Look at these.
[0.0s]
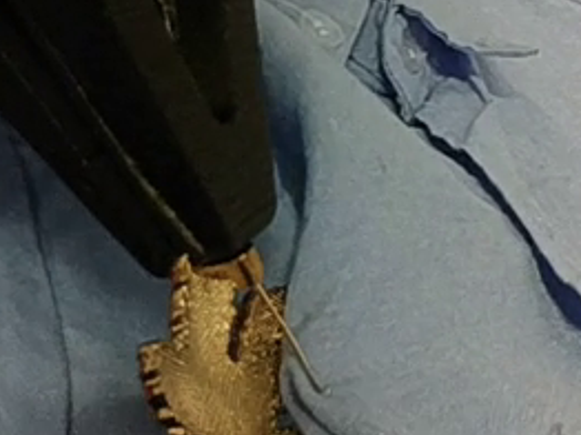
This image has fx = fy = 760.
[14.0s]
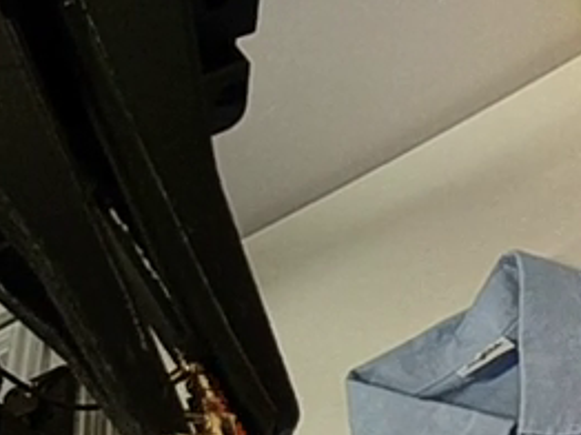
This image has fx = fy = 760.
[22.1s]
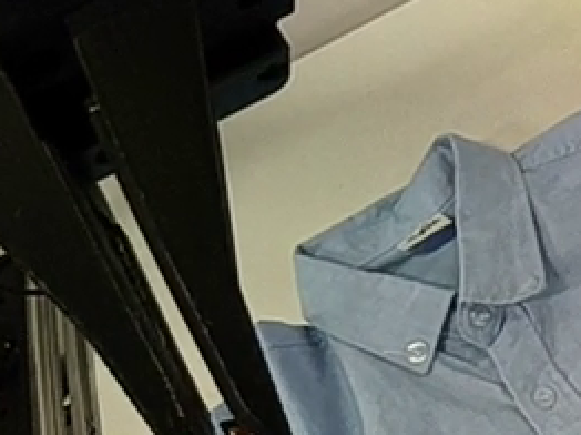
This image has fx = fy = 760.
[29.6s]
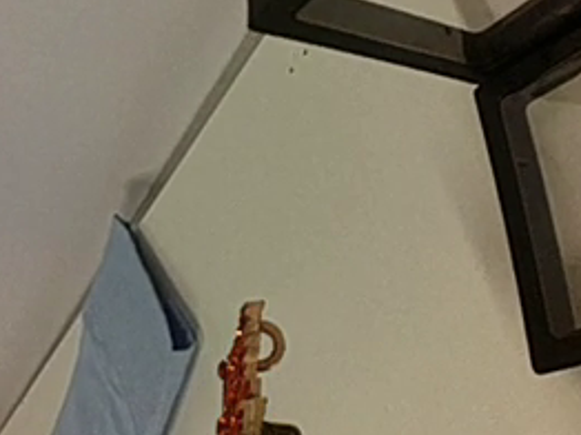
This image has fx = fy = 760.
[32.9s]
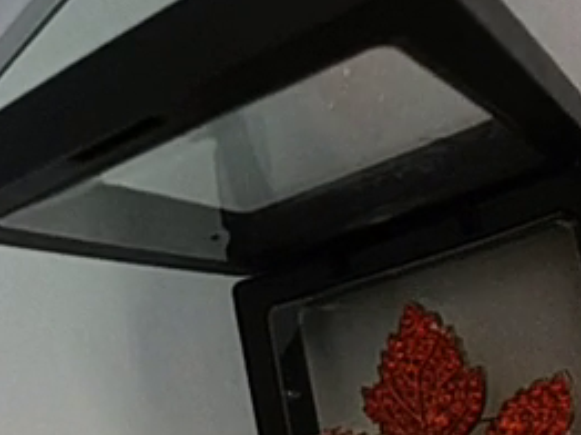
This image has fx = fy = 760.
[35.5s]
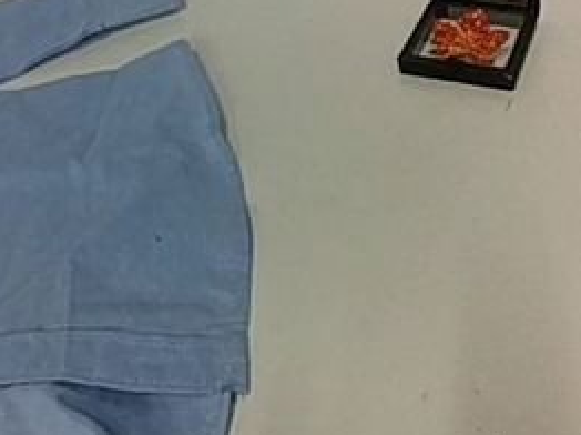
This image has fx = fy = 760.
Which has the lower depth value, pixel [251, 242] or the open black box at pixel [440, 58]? pixel [251, 242]
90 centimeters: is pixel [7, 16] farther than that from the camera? no
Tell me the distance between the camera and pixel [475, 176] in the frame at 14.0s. about 53.6 centimeters
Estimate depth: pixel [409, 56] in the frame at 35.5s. about 43.0 centimeters
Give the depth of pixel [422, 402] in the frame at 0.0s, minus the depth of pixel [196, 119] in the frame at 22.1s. 2.0 centimeters
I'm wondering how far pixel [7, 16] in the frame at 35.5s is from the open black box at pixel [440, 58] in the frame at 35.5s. about 34.4 centimeters
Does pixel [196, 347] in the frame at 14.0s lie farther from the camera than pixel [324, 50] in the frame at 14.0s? no
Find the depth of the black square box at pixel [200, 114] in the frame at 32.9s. about 7.0 centimeters
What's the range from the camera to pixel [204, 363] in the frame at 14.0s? about 9.5 centimeters
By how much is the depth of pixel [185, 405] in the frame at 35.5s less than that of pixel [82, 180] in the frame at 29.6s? 7.6 centimeters
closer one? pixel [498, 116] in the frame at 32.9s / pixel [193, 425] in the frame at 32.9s pixel [498, 116] in the frame at 32.9s
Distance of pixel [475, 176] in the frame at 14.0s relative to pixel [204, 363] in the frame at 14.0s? about 46.6 centimeters
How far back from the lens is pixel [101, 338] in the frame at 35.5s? about 31.9 centimeters
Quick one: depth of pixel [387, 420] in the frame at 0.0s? about 12.9 centimeters
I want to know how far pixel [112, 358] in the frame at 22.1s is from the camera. about 11.5 centimeters
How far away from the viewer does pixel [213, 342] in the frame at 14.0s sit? about 9.3 centimeters
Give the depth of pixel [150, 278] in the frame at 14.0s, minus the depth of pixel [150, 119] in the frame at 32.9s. 3.0 centimeters
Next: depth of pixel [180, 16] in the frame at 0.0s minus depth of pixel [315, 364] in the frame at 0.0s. about -3.0 centimeters
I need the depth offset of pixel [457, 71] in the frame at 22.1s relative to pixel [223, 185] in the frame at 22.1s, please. about 41.8 centimeters
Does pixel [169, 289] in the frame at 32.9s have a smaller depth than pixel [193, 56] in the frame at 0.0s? no
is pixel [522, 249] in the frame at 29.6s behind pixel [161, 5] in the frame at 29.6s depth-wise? no
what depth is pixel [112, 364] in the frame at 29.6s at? about 36.1 centimeters
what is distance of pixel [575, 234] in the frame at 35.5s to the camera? about 33.2 centimeters
